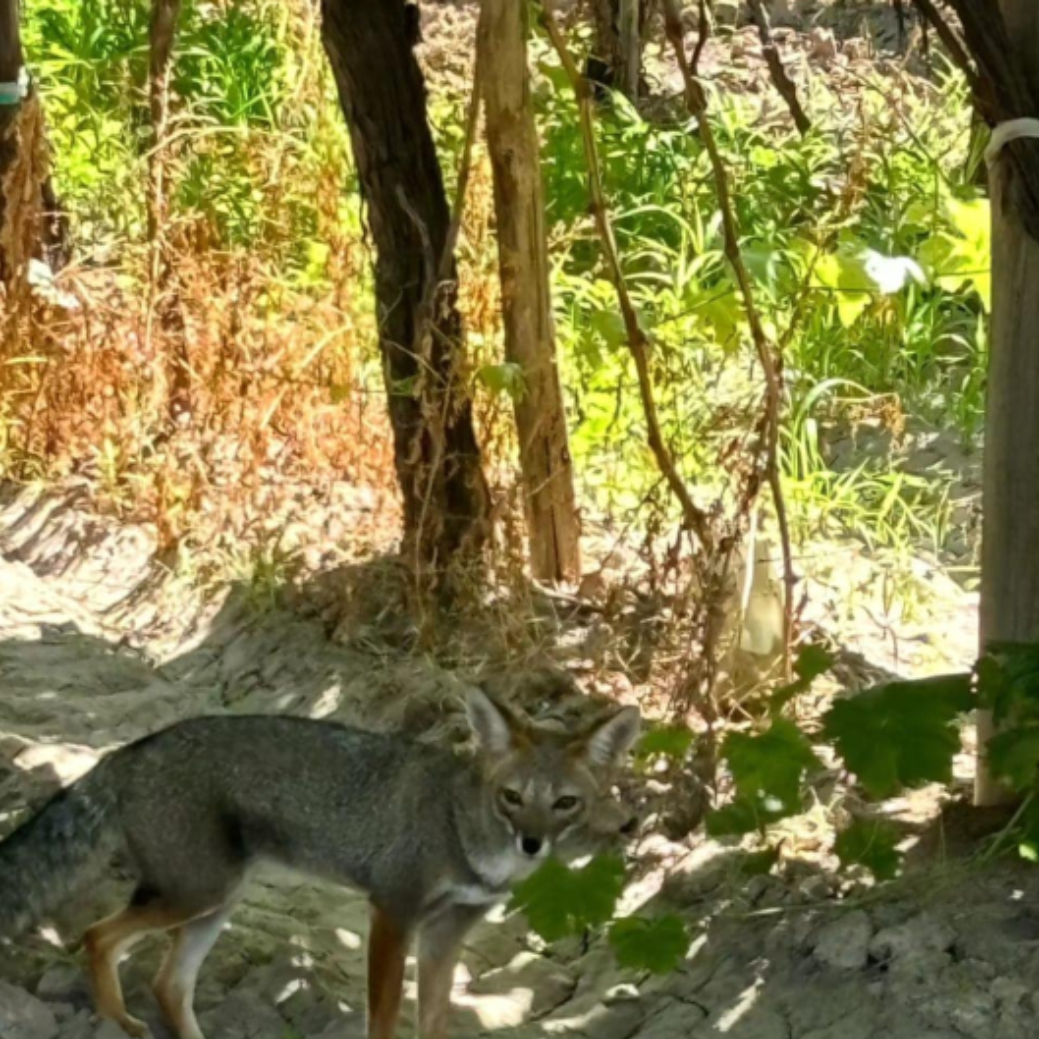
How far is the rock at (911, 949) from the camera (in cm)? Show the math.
Opposite edges: (869, 945), (953, 945)
True size: about 21.2 cm
Apparent size = 953 - 869 = 84 px
Focal length: about 2050 px
Distance = focal length * true size / apparent size = 2050 * 21.2 / 84 = 517.4 cm
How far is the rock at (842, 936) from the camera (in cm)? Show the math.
Opposite edges: (815, 940), (871, 940)
True size: about 14.5 cm
Apparent size = 871 - 815 = 56 px
Distance = focal length * true size / apparent size = 2050 * 14.5 / 56 = 530.8 cm
